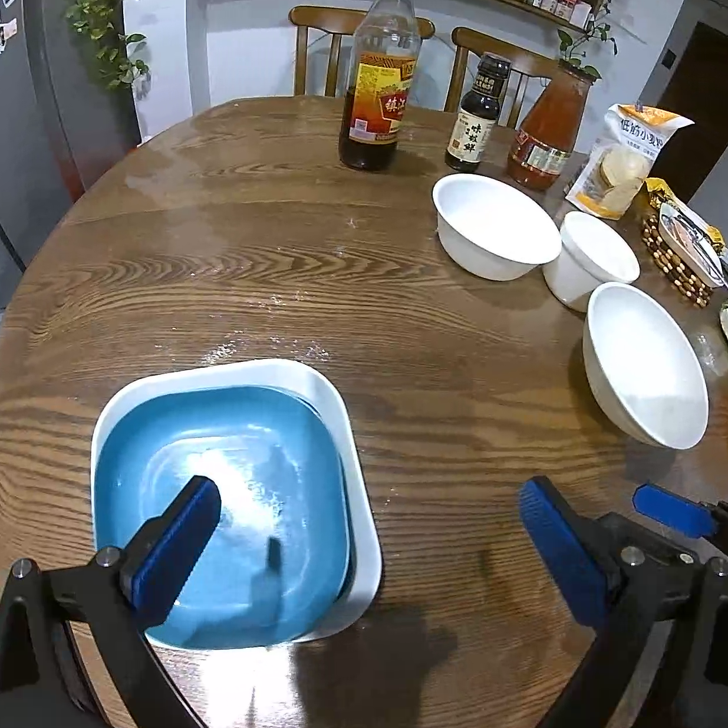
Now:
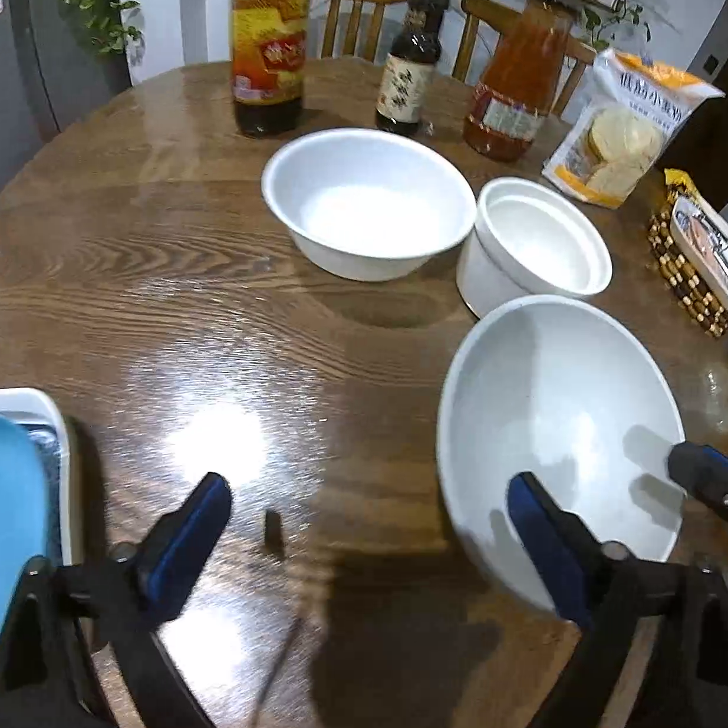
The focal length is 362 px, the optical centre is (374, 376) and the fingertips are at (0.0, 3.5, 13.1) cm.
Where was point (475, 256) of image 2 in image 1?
[563, 261]
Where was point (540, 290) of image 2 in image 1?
[608, 279]
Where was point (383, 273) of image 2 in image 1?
[515, 274]
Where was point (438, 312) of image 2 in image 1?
[539, 299]
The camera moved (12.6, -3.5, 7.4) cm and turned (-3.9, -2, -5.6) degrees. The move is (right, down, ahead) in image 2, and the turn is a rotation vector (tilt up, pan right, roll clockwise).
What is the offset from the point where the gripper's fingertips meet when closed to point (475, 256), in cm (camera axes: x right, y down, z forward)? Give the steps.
Match in image 1: (563, 261)
Lens distortion: too large to triangulate
Estimated depth ≈ 17.9 cm
Right of the camera ≈ 5.3 cm
Down from the camera ≈ -6.4 cm
From the fingertips = (right, down, depth) − fingertips = (5.3, -6.4, 17.9) − (0.0, 3.5, 13.1) = (5.3, -9.9, 4.8) cm
Between the fingers? no
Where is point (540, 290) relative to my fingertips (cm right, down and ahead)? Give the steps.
Match in image 1: (608, 279)
Lens distortion: too large to triangulate
Estimated depth ≈ 15.6 cm
Right of the camera ≈ 7.9 cm
Down from the camera ≈ -4.1 cm
From the fingertips = (right, down, depth) − fingertips = (7.9, -4.1, 15.6) − (0.0, 3.5, 13.1) = (7.9, -7.6, 2.5) cm
Between the fingers? no
